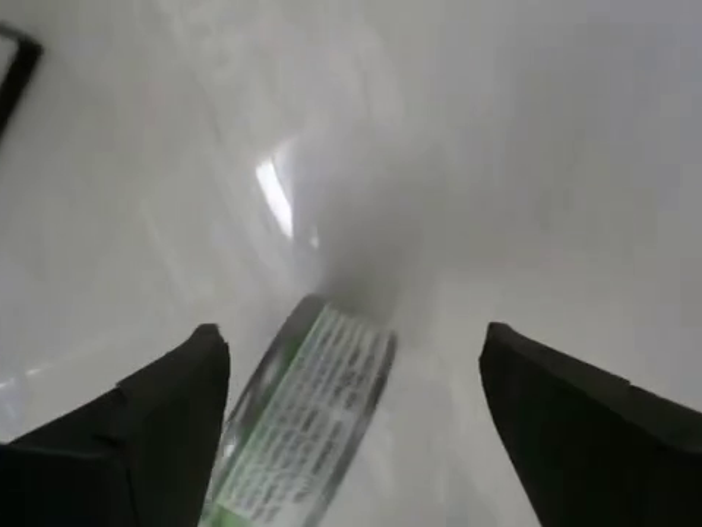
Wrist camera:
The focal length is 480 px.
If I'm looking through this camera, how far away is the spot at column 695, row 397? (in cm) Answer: I'd say 19.0 cm.
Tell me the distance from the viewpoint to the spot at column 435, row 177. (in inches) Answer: It's about 7.2 in away.
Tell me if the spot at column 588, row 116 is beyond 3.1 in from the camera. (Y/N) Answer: Y.
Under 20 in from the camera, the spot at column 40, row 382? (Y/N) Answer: Y.
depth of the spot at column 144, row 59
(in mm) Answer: The spot at column 144, row 59 sits about 182 mm away.
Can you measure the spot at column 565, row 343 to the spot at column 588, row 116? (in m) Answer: approx 0.084 m
